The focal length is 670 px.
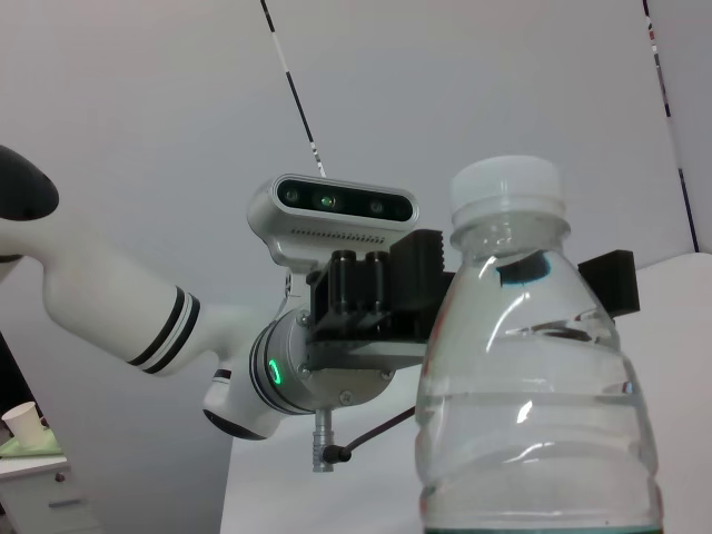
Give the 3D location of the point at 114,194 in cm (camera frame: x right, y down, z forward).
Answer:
(-27.7, -8.3, 75.3)

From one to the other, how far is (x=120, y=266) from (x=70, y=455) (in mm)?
503

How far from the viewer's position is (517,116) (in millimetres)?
771

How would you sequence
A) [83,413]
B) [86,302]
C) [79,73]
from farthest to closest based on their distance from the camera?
[83,413]
[79,73]
[86,302]

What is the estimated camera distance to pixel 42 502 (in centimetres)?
120.6

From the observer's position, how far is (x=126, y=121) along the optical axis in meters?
0.73

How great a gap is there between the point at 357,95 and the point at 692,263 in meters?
0.44

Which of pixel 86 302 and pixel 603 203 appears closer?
pixel 86 302

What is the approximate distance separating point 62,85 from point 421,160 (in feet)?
1.29

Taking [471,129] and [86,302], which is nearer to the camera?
[86,302]

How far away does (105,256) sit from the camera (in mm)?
424

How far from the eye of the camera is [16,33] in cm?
70.0

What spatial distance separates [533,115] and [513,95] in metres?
0.03

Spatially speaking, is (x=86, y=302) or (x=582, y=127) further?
(x=582, y=127)

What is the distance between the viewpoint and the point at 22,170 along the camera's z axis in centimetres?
40.0

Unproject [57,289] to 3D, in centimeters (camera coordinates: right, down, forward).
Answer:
(-18.4, 1.3, 40.9)

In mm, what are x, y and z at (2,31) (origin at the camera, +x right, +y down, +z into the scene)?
(-371, -244, 698)

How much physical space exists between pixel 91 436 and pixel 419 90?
565mm

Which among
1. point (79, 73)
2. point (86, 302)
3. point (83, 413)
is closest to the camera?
point (86, 302)

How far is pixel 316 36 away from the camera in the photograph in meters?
0.73

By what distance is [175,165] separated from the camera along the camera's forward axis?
0.75 metres

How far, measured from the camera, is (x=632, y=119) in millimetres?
784

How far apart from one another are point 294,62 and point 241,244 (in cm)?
21.1
